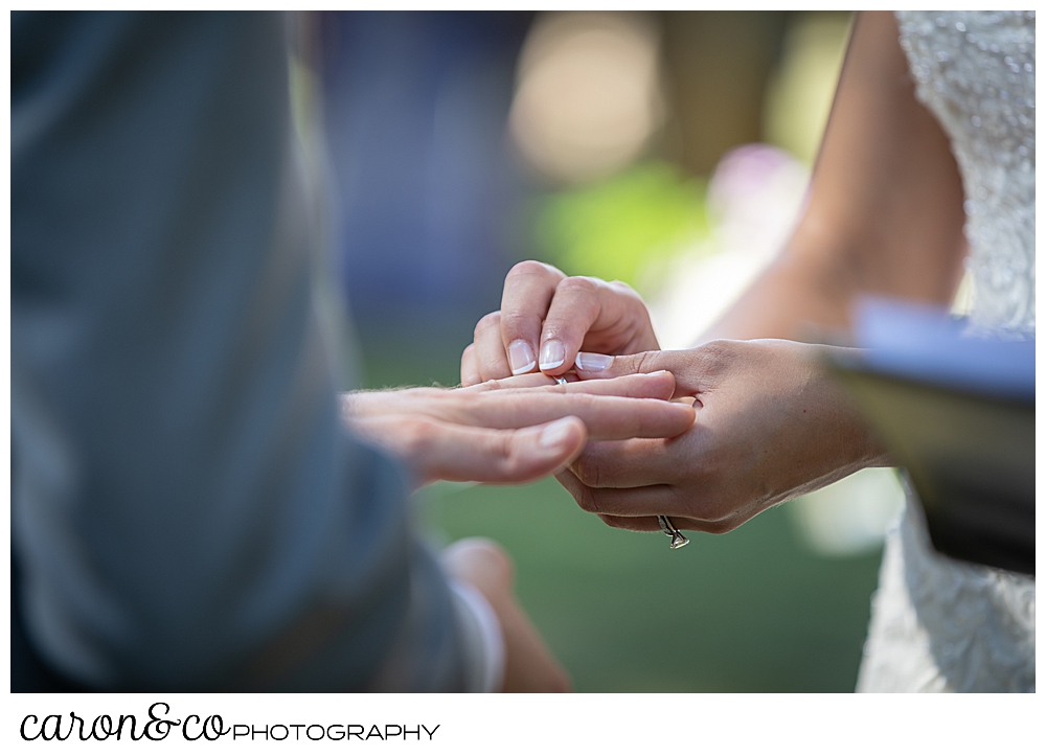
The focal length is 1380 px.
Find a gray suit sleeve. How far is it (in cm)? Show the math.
Pixel: (189, 380)
Opposite edges: (100, 14), (268, 688)
Size in the image = sqrt((268 - 100)^2 + (688 - 14)^2) = 695 px
Real size: about 23.3 cm
Distance = focal length * real size / size in the image = 1380 * 23.3 / 695 = 46.3 cm
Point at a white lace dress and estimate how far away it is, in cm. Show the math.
Pixel: (998, 189)
Opposite edges: (946, 686), (993, 17)
Size in the image = sqrt((993 - 946)^2 + (686 - 17)^2) = 671 px
Real size: about 37.1 cm
Distance = focal length * real size / size in the image = 1380 * 37.1 / 671 = 76.3 cm
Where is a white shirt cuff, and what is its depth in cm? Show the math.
Pixel: (479, 640)
Opposite edges: (465, 583), (491, 692)
Size in the image = sqrt((491 - 465)^2 + (692 - 583)^2) = 112 px
Real size: about 5.5 cm
Distance = focal length * real size / size in the image = 1380 * 5.5 / 112 = 67.8 cm
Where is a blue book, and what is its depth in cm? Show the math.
Pixel: (953, 424)
Opposite edges: (892, 302), (1032, 574)
Size in the image = sqrt((1032 - 892)^2 + (574 - 302)^2) = 306 px
Real size: about 12.9 cm
Distance = focal length * real size / size in the image = 1380 * 12.9 / 306 = 58.2 cm
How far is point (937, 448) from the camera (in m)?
0.569
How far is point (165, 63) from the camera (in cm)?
45.7
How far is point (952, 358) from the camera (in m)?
0.570
